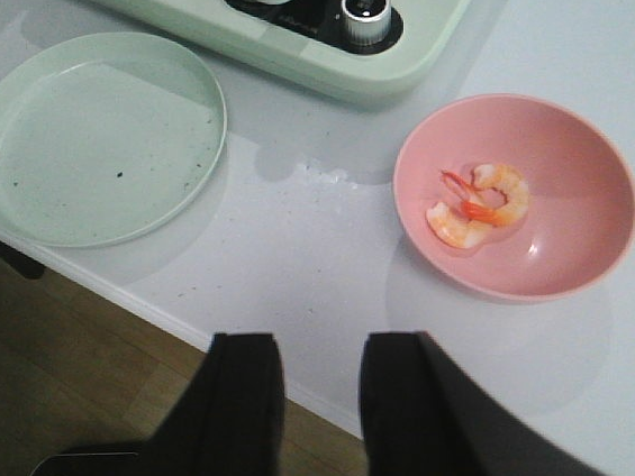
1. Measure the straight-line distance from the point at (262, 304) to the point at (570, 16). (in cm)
approximately 34 cm
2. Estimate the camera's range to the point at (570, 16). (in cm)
approximately 45 cm
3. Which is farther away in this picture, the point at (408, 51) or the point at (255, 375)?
the point at (408, 51)
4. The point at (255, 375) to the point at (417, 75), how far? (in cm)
approximately 31 cm
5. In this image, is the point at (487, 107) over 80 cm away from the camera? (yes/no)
no
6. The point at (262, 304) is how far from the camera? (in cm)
approximately 35 cm
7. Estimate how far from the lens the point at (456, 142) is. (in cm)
approximately 36 cm
